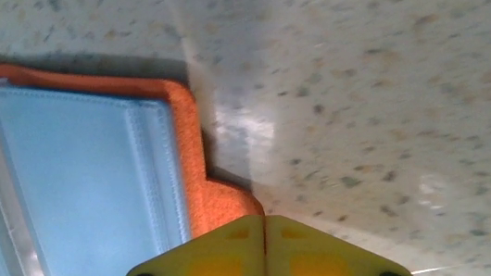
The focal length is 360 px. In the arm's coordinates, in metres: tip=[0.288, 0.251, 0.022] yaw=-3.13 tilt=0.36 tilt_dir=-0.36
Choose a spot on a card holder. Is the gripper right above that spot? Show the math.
Card holder: pixel (94, 161)
Going straight down, the gripper lands at: (279, 208)
Offset right in the image ≈ -0.053 m
Offset up in the image ≈ 0.013 m
Image right, in the arm's axes = (cos(yaw), sin(yaw)) = (cos(-3.13), sin(-3.13)) = (-1.000, -0.012)
Image up, in the arm's axes = (-sin(yaw), cos(yaw)) = (0.012, -1.000)
Move = offset right × image right + offset up × image up = -0.053 × (-1.000, -0.012) + 0.013 × (0.012, -1.000) = (0.053, -0.012) m
Goal = tip + move = (0.288, 0.251) + (0.053, -0.012) = (0.341, 0.239) m
Length of the move = √(0.053² + (-0.012)²) = 0.054 m
Lined up (within 0.02 m)? 0.054 ≥ 0.02, so no
